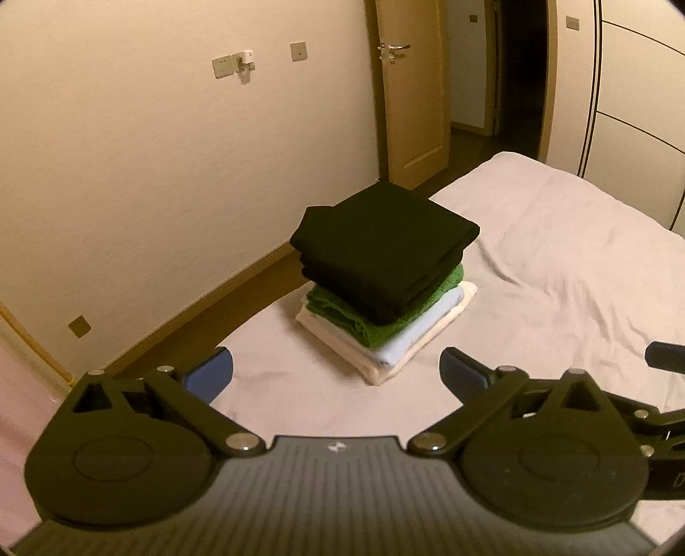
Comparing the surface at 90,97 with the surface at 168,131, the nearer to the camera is the surface at 90,97.
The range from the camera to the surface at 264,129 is 130.8 cm.
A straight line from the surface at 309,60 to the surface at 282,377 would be 139.1 cm long.
